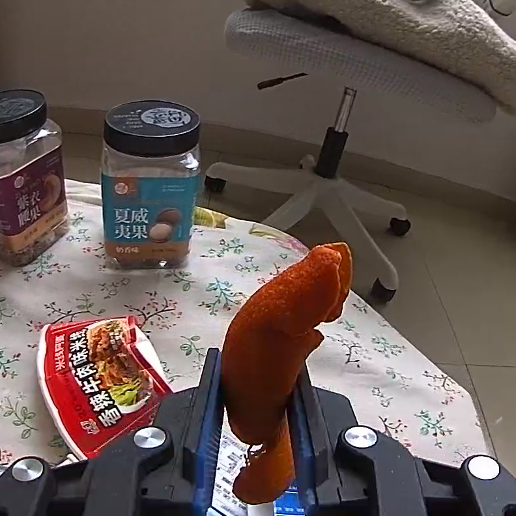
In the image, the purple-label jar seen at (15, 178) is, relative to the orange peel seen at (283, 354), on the left.
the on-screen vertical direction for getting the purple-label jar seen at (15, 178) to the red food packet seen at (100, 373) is down
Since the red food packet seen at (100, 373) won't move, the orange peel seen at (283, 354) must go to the left in the image to meet it.
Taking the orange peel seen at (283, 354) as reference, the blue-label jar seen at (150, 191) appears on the left side in the photo.
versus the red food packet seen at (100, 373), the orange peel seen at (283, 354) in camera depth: closer
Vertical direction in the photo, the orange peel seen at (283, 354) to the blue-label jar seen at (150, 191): up.
